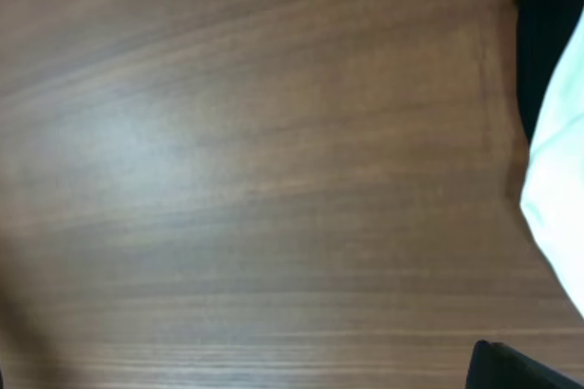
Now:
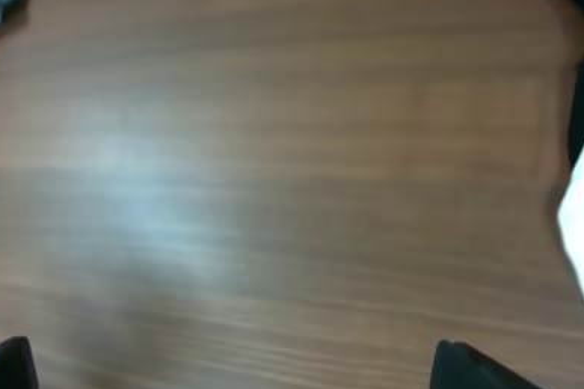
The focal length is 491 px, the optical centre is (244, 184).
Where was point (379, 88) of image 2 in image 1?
[285, 76]
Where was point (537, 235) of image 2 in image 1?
[502, 225]
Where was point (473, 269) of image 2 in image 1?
[436, 276]
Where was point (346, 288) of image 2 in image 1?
[306, 319]
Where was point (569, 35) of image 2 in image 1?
out of view
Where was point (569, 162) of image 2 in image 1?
[525, 131]
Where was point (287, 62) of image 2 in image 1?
[173, 65]
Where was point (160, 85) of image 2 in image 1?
[48, 122]
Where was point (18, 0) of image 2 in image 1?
out of view
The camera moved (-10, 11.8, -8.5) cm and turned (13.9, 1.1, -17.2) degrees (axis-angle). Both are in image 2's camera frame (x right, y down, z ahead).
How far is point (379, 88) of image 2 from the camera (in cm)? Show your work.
In image 1: (285, 76)
Lens distortion: small
Without the rotation = (285, 76) rotated by (-13.9, -1.1, 17.2) degrees = (287, 210)
Shift in y = 210 − 88 = 122 px
Pixels from centre = 210 − 184 = 26 px
Depth = (focal length × move down − pixels from centre × move ahead) / shift = (491 × 11.8 − 26 × (-8.5)) / 122 = (5793.8 − (-221)) / 122 = 6014.8 / 122 = 49.3 cm
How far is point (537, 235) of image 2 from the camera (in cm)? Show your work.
In image 1: (502, 225)
Lens distortion: small
Without the rotation = (502, 225) rotated by (-13.9, -1.1, 17.2) degrees = (465, 427)
Shift in y = 427 − 235 = 192 px
Pixels from centre = 427 − 184 = 243 px
Depth = (focal length × move down − pixels from centre × move ahead) / shift = (491 × 11.8 − 243 × (-8.5)) / 192 = (5793.8 − (-2065.5)) / 192 = 7859.3 / 192 = 40.9 cm
